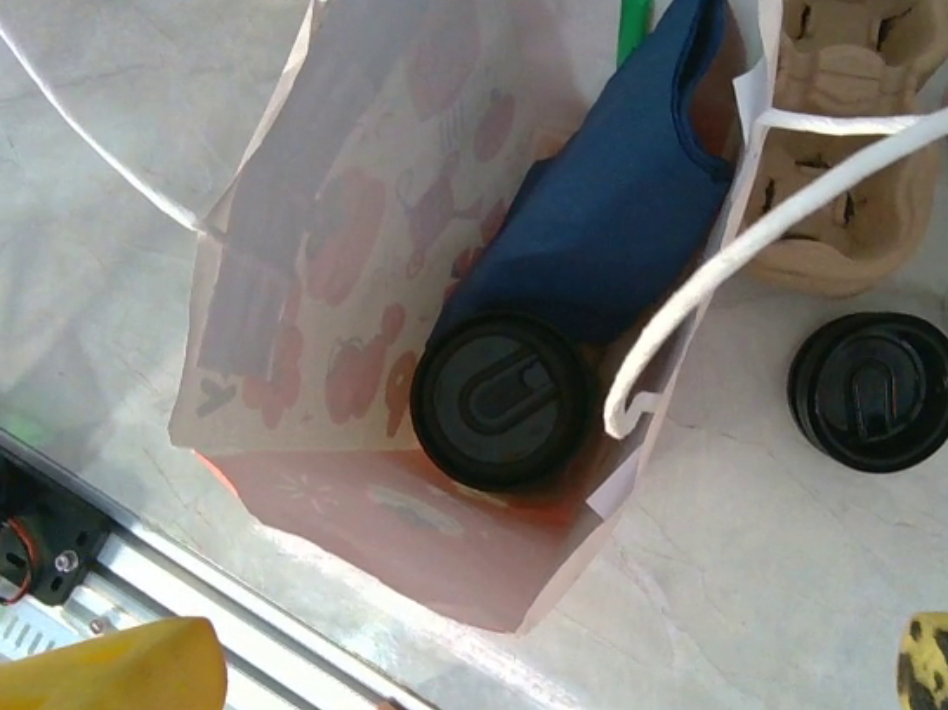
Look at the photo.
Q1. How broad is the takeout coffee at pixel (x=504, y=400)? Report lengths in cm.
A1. 8.6 cm

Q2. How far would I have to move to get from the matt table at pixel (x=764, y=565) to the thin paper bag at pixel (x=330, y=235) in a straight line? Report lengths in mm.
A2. 318 mm

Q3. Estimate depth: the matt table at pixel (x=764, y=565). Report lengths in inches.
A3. 16.5 in

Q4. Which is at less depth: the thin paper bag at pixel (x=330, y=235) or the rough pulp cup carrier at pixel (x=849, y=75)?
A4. the thin paper bag

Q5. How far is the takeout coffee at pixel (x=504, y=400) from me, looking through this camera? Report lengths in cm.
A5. 32.1 cm

